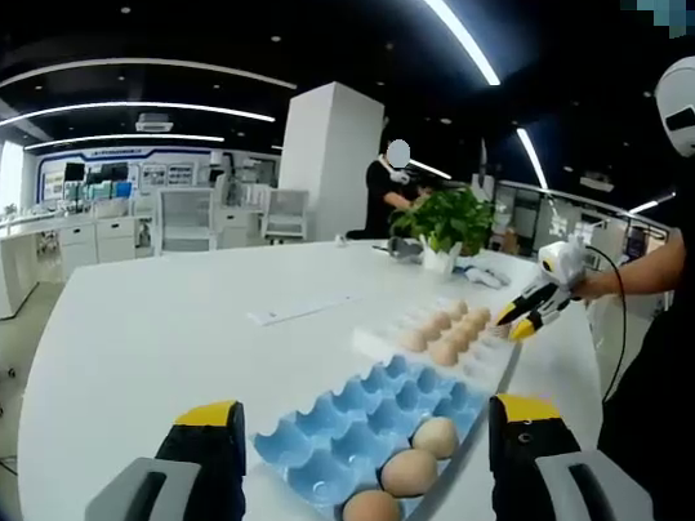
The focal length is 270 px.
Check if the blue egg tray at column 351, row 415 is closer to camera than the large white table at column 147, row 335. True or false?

true

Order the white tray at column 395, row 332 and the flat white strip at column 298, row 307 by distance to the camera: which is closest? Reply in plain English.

Closer: the white tray

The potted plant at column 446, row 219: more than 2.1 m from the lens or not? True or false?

false

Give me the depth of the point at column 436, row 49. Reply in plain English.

About 2.41 m.

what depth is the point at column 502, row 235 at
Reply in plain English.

6.21 m or so.

